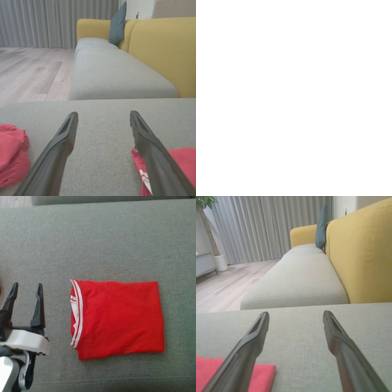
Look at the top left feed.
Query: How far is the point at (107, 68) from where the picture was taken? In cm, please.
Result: 80.0 cm
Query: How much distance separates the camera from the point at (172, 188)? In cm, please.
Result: 4.9 cm
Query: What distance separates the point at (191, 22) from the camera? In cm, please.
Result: 69.1 cm
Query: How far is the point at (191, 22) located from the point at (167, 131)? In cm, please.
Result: 70.5 cm
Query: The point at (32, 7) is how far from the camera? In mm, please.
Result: 3133 mm
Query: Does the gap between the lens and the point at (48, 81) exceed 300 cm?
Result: nope
